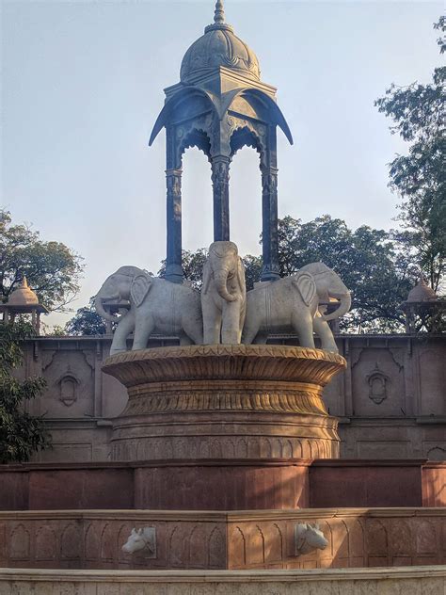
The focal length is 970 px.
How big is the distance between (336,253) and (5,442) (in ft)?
66.7

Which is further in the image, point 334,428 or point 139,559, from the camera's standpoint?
point 334,428

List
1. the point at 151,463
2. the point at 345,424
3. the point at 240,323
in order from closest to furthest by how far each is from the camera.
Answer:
the point at 151,463 → the point at 240,323 → the point at 345,424

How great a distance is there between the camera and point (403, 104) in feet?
81.8

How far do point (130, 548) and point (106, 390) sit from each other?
1873 centimetres

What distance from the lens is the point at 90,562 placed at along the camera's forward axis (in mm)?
10703

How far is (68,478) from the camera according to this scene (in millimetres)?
12039

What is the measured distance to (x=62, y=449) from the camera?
2839 cm

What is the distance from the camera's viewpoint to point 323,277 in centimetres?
1472

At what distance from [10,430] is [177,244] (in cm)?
1064

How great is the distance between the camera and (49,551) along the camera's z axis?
1090 centimetres

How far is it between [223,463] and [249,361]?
5.74 feet

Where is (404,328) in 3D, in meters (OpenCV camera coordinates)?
(7.54, 1.27, 40.38)

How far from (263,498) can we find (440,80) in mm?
15584

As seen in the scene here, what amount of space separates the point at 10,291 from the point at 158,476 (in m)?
31.0

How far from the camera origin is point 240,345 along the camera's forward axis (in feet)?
41.7

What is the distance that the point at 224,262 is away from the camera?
13.6 meters

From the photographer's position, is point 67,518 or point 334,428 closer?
point 67,518

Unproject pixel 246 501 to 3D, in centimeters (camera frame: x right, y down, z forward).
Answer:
(27, 239, 1140)

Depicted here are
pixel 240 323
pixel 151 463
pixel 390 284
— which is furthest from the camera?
pixel 390 284

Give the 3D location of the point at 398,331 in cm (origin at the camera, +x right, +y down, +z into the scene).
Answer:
(729, 143, 4028)

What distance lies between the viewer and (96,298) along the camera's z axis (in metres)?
15.2

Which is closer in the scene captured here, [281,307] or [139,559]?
[139,559]
